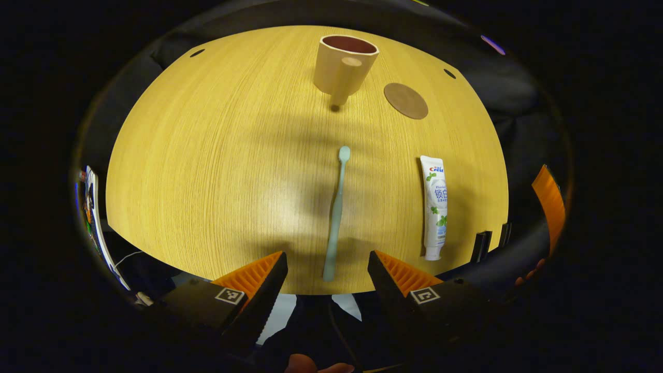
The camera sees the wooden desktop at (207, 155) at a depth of 0.17 metres.
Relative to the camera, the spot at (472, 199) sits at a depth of 0.24 metres.
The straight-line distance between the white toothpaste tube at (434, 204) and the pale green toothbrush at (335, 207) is 0.13 metres.
